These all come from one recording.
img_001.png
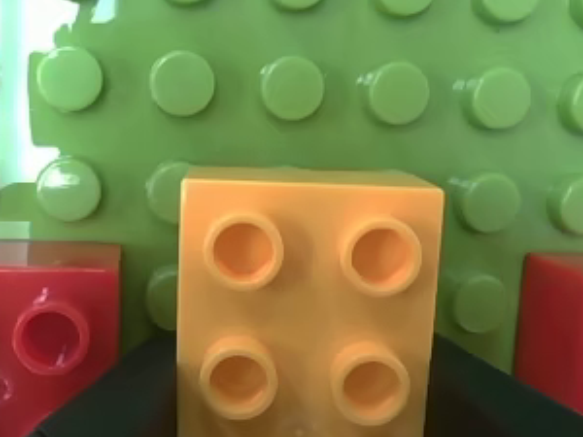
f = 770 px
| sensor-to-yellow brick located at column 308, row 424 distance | 0.10 metres |
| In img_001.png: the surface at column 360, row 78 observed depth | 0.12 metres |
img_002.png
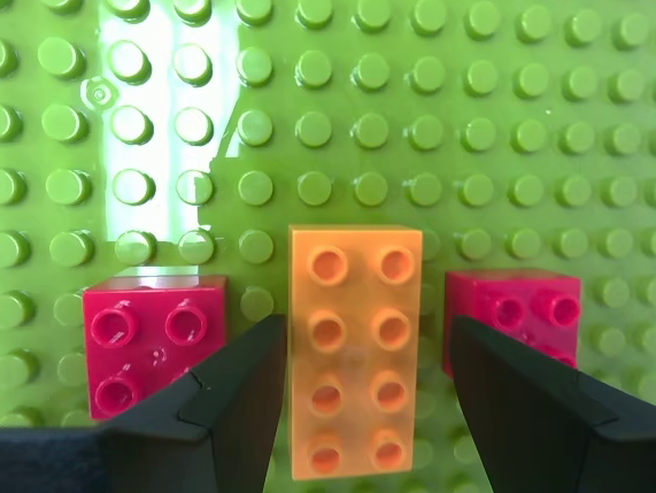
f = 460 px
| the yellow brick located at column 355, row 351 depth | 0.11 metres |
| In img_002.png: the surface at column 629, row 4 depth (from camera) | 0.14 metres |
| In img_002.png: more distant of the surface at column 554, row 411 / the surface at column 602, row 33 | The surface at column 602, row 33 |
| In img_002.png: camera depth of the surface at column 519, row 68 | 0.13 metres |
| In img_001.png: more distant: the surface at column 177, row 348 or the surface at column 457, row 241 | The surface at column 457, row 241 |
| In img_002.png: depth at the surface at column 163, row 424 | 0.06 metres |
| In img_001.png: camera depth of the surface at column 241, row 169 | 0.11 metres |
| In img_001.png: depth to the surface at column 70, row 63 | 0.11 metres |
